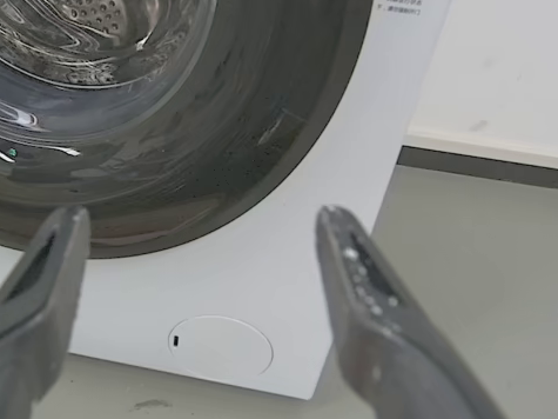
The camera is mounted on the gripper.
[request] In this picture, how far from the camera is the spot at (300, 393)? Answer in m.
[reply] 0.673
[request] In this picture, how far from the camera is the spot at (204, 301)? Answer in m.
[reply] 0.589
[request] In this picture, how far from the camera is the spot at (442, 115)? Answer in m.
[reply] 1.112
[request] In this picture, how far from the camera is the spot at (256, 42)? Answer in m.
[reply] 0.379
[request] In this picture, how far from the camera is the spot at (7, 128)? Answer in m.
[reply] 0.467
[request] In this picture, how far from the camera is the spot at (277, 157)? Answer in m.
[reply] 0.410
